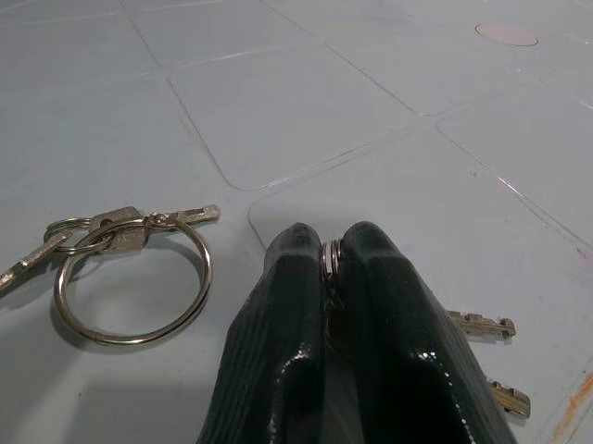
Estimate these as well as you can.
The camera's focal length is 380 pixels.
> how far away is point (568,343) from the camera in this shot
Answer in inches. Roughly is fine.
Along the camera's viewing axis, point (568,343) is 4 in out.
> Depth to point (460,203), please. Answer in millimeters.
Measured from the camera, point (460,203) is 139 mm away.
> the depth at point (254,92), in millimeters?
The camera sees point (254,92) at a depth of 190 mm.
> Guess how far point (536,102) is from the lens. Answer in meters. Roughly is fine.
Looking through the camera, point (536,102) is about 0.21 m away.
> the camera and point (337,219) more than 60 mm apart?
Yes.
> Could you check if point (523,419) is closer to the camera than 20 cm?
Yes.
